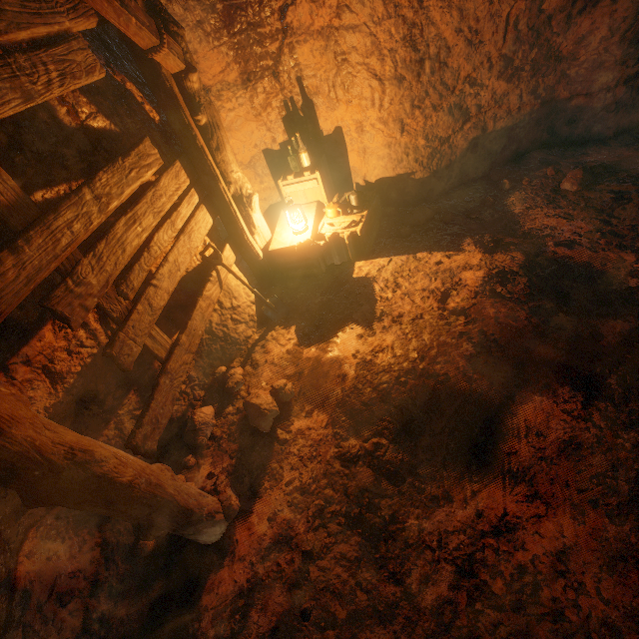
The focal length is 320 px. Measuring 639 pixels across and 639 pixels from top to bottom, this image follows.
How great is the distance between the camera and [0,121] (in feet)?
6.97

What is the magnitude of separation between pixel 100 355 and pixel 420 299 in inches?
133

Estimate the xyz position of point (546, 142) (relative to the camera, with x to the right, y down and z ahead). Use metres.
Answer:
(3.64, -2.84, 5.12)

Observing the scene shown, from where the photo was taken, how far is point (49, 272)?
1938 millimetres

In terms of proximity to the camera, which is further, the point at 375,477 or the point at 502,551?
the point at 375,477

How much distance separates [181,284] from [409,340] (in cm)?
254

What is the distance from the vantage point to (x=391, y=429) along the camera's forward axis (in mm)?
2852

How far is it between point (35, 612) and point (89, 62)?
402 cm

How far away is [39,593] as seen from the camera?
2.34 metres

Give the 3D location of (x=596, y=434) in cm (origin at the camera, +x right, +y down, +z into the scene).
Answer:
(208, 86, 239)

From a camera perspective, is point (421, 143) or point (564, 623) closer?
point (564, 623)

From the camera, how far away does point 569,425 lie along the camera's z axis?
2480 mm

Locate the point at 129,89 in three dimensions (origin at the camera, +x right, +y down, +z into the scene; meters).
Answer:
(-1.83, -2.21, 3.07)

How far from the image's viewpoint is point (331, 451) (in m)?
2.95

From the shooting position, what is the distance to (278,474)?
297cm

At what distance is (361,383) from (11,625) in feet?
9.87

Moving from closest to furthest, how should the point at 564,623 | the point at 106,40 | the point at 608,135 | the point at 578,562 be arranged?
the point at 564,623, the point at 578,562, the point at 106,40, the point at 608,135

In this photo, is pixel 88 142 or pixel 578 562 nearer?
pixel 578 562

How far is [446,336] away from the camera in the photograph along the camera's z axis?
3203 mm

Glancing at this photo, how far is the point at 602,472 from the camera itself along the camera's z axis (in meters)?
2.27

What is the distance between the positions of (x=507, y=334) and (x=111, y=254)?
11.4 feet

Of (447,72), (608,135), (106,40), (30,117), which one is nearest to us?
(30,117)

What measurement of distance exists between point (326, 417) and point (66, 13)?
3769 mm
